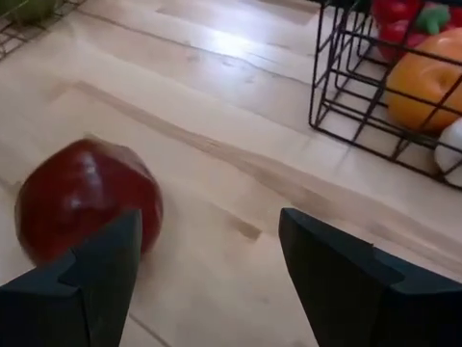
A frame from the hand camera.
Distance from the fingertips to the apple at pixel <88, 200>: 0.07 metres.
